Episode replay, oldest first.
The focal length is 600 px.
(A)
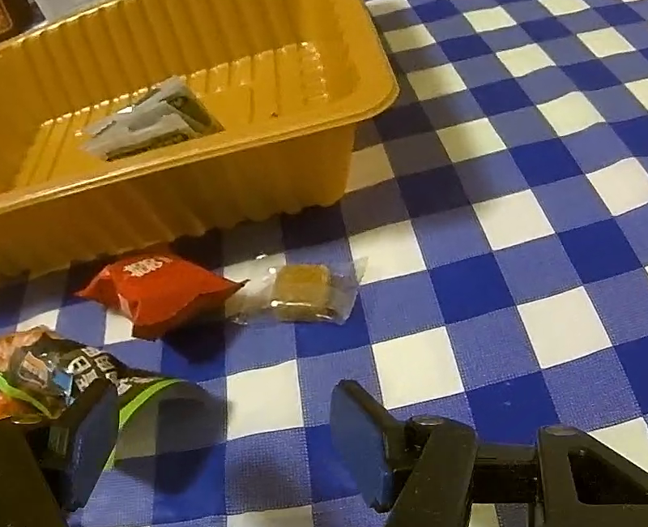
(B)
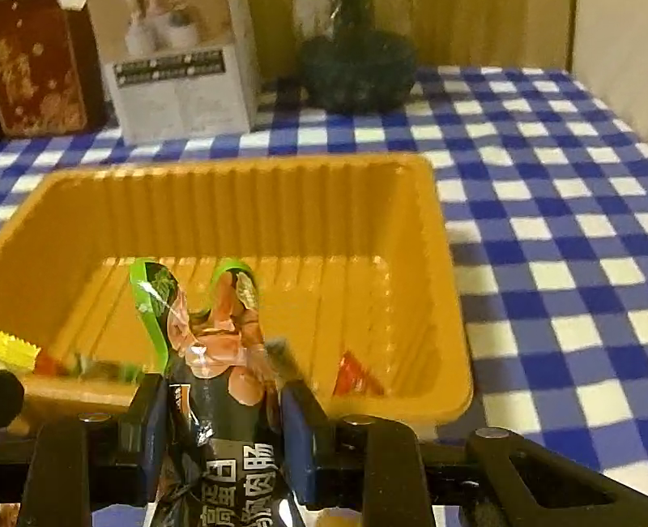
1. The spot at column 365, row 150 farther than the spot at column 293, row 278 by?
Around 0.146 metres deeper.
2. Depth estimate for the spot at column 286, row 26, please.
The spot at column 286, row 26 sits about 0.653 metres away.
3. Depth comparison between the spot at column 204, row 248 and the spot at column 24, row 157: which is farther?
Farther: the spot at column 24, row 157
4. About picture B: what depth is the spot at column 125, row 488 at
0.089 metres, roughly.
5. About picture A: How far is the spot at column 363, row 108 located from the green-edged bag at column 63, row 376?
About 0.142 metres, straight-line.
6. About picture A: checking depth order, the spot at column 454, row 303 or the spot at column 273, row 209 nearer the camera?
The spot at column 454, row 303 is the nearer one.
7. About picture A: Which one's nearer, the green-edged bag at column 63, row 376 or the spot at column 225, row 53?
The green-edged bag at column 63, row 376 is closest.
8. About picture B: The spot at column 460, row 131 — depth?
0.564 metres, roughly.
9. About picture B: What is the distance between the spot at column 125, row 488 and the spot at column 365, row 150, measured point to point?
About 0.479 metres, straight-line.
